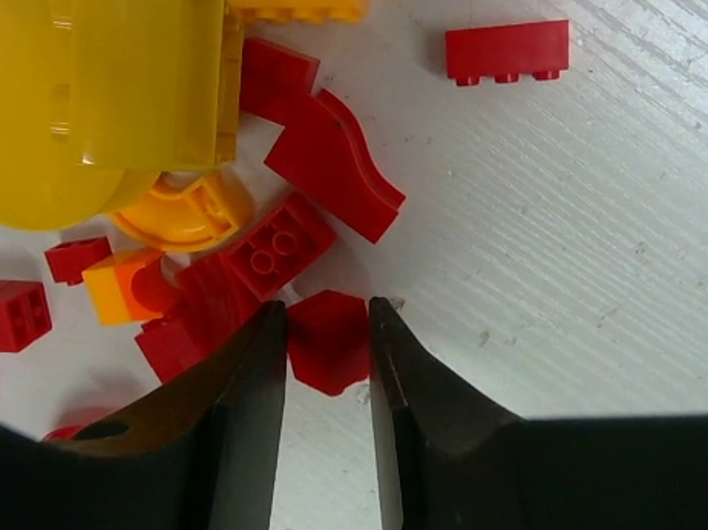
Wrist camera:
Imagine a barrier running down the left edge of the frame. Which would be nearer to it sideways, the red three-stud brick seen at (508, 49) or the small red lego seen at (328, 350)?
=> the small red lego
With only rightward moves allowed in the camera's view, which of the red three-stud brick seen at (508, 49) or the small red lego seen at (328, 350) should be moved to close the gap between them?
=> the small red lego
